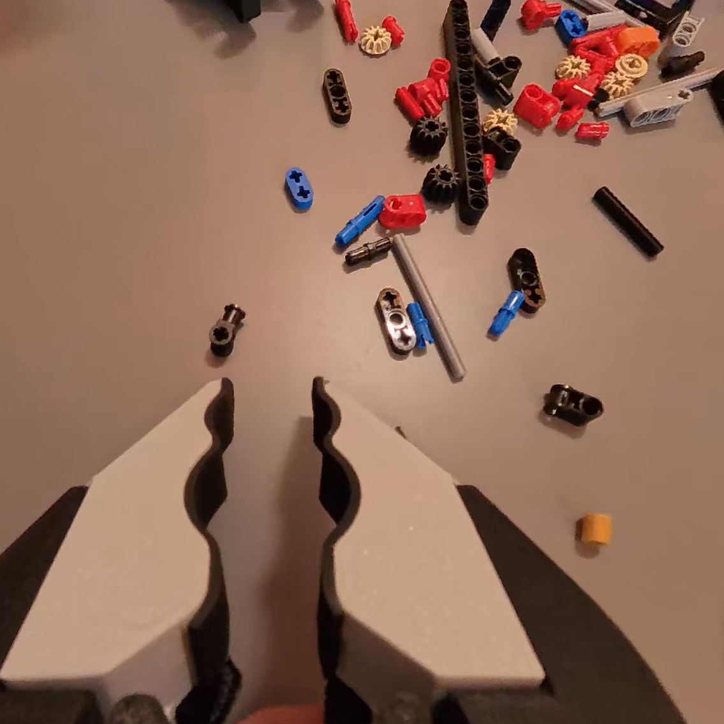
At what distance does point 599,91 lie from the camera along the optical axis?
239mm

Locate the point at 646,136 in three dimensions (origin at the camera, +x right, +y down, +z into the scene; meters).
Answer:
(0.106, -0.083, 0.235)

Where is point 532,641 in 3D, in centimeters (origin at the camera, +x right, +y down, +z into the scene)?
(2.2, 3.7, 6.8)

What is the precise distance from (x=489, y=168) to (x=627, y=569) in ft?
0.474

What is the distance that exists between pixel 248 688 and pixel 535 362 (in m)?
0.136

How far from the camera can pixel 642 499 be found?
17.0 cm

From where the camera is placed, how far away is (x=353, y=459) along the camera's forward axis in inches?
3.93

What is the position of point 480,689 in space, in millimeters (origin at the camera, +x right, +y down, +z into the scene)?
(14, 40, 61)

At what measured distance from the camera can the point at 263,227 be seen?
7.42 inches

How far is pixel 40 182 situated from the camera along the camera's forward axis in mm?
180

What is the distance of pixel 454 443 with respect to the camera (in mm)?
167

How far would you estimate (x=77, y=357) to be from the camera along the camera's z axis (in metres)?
0.155

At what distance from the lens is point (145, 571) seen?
0.224 feet

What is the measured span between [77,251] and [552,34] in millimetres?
214

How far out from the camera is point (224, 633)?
0.070 meters

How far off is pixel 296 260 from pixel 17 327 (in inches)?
3.81
